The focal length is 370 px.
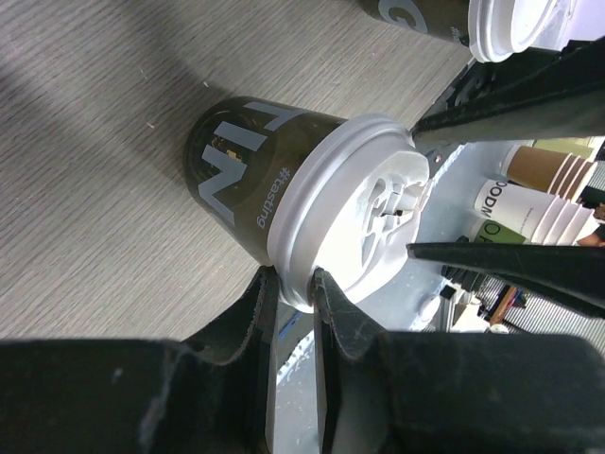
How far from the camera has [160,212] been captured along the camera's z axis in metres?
0.196

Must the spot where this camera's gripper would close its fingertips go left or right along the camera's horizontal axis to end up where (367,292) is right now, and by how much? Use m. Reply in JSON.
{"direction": "right", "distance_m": 0.034}

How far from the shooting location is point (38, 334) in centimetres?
17.5

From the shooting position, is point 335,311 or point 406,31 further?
point 406,31

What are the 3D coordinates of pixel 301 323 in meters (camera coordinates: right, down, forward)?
(-0.002, 0.094, 0.367)

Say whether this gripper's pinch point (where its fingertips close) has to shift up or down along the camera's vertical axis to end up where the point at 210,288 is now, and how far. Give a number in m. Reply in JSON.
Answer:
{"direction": "down", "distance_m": 0.022}

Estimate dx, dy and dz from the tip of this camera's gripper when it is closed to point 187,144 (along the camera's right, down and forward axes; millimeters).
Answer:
(-55, -61, 38)

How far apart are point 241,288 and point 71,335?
0.116 metres

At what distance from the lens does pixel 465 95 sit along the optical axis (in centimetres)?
41.0

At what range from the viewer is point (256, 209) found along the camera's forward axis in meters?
0.139

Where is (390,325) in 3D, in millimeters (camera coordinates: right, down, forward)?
(146, 161, 618)

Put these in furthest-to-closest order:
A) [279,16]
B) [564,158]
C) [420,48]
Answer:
[564,158] → [420,48] → [279,16]

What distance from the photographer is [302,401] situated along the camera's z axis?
462 mm

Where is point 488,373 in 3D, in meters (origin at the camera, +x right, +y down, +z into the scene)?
(0.016, 0.013, 0.032)

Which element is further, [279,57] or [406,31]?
[406,31]

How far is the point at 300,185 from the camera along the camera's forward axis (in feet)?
0.404

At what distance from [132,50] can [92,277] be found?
0.108 meters

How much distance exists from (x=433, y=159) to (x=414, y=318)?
0.380 metres

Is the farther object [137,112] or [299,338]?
[299,338]

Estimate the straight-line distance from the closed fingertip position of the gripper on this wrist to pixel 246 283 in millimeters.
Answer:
137

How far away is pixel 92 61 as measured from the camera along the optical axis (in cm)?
14.3

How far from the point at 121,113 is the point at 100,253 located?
69 millimetres

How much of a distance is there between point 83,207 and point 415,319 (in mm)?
662

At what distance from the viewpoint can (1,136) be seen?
0.435 feet

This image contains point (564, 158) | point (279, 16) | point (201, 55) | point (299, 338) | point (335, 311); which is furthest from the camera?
point (564, 158)

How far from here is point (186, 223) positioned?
21.3cm

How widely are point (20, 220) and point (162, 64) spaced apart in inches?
3.47
